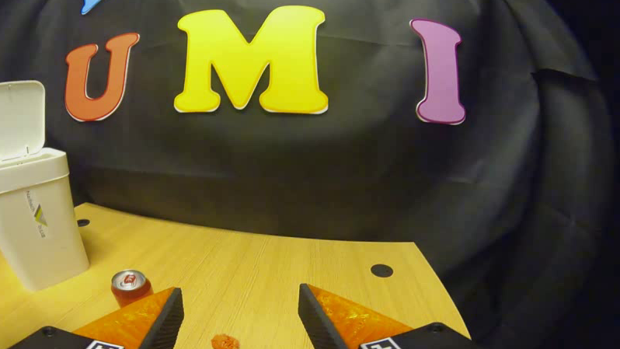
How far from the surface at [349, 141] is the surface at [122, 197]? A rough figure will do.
27in.
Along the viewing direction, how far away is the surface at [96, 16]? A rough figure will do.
16in.
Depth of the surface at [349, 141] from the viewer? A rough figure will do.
22in.
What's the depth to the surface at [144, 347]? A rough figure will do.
2in.
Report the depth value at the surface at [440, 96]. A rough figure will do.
21in.
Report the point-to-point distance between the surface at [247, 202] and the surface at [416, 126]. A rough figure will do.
19in.
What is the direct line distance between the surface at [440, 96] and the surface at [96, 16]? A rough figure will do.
41in.
